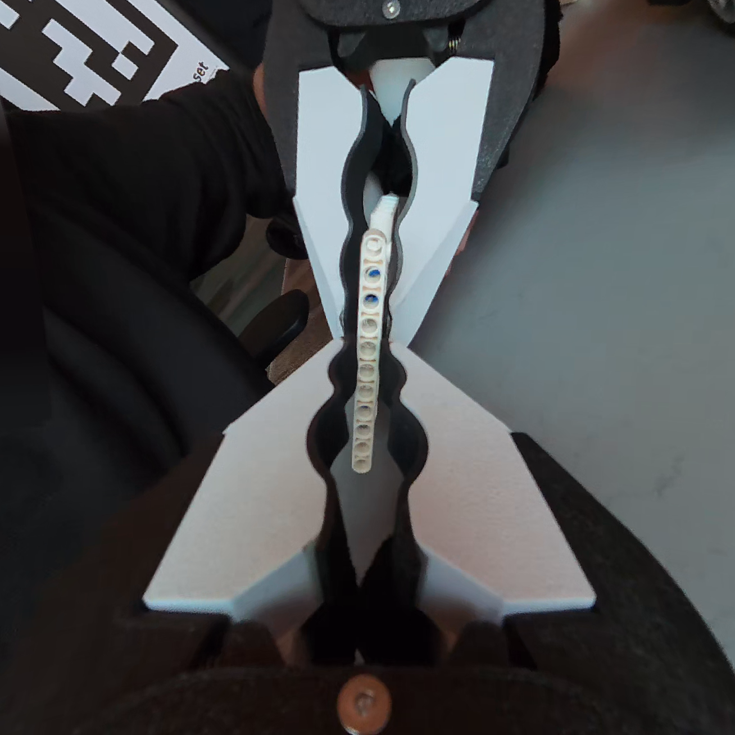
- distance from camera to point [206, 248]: 0.451 metres
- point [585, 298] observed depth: 0.153 metres
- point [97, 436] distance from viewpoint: 0.274 metres
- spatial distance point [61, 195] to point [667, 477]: 0.406 metres
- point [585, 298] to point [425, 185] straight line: 0.066 metres
